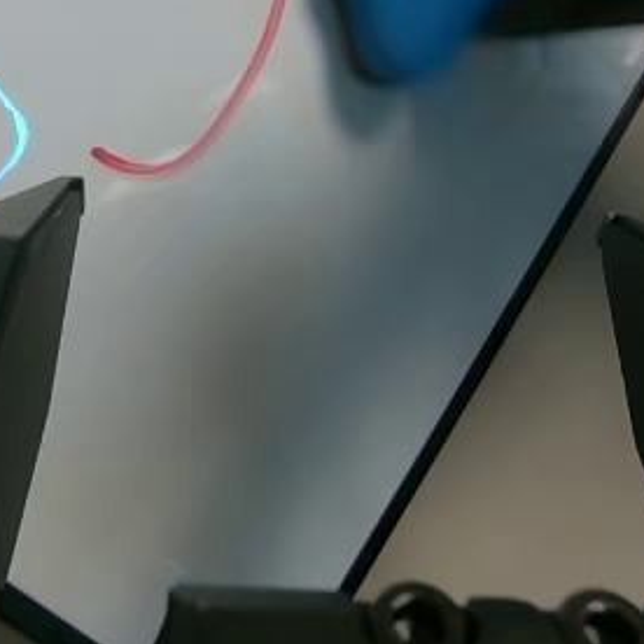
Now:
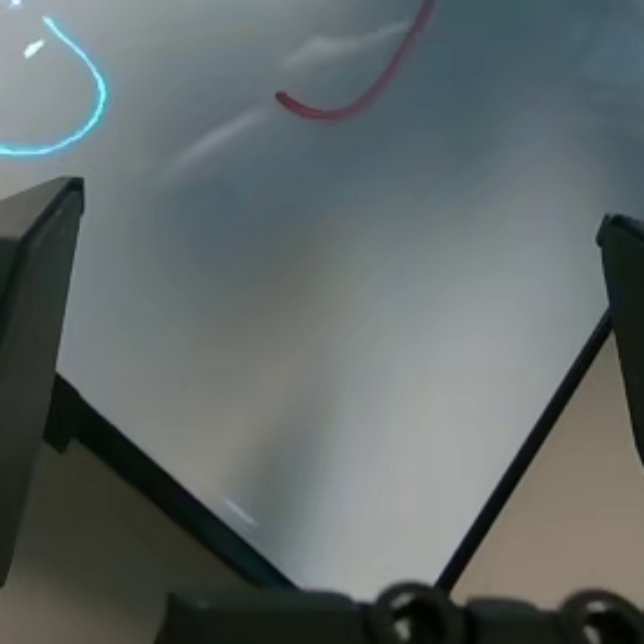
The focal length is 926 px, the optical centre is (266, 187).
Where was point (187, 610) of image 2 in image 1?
on the gripper
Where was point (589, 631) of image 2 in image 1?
on the gripper
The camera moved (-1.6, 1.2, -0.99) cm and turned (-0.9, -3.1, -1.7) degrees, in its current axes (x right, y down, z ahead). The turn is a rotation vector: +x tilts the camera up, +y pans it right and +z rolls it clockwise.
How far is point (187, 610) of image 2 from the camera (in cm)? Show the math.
Match in image 1: it moves with the camera, so can't triangulate
Depth ≈ 6.0 cm
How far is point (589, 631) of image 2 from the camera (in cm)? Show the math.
Match in image 1: it moves with the camera, so can't triangulate
Depth ≈ 6.2 cm
